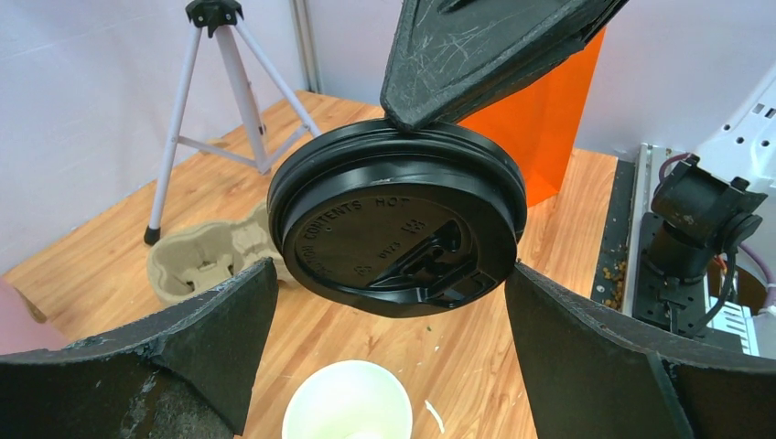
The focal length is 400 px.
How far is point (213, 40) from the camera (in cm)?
71.4
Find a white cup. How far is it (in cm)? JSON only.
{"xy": [349, 404], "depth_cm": 32.2}
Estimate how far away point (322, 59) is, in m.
0.924
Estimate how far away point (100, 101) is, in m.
0.577
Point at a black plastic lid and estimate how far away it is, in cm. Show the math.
Location: (397, 205)
Edge pixels: (269, 210), (524, 227)
Size in the image = √((524 − 269)² + (227 − 210)²) = 256 px
True size ≈ 8.0 cm
Depth = focal length × true size / size in the image = 400 × 8.0 / 256 = 12.5 cm
